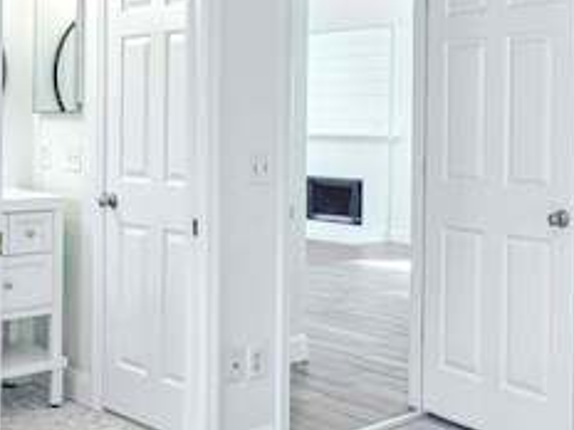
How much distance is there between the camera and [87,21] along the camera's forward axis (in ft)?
14.5

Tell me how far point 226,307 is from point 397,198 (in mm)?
6670

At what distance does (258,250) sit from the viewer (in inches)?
138

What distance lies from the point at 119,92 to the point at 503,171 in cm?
168

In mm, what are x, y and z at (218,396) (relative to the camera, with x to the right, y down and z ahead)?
(-238, 649, 3369)

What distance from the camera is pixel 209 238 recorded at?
332 cm

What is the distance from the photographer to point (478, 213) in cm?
379

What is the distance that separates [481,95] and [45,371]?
2395 mm

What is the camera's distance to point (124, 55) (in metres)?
4.08

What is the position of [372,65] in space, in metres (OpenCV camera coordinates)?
(0.93, -1.61, 10.00)

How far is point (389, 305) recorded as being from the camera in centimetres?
678

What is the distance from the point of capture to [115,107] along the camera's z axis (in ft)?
13.6

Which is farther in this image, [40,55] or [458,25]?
[40,55]

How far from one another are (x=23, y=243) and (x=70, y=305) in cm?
45

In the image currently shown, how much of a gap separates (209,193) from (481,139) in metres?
1.18

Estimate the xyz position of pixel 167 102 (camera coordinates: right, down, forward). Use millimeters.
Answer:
(-484, -460, 3861)

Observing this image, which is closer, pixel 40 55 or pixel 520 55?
pixel 520 55

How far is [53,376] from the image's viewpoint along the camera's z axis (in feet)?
14.4

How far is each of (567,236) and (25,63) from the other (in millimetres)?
2901

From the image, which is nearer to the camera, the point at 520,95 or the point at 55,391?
the point at 520,95

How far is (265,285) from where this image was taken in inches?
139
